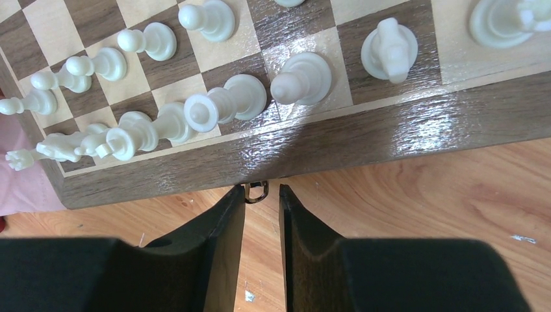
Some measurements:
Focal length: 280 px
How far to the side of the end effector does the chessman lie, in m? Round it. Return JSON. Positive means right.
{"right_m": 0.07}
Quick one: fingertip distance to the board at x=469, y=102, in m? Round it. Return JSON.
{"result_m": 0.10}
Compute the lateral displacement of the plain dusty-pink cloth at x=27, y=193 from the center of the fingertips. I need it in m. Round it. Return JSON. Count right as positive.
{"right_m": -0.19}
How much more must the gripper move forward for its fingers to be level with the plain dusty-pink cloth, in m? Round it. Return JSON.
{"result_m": 0.03}
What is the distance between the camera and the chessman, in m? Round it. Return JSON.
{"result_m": 0.08}
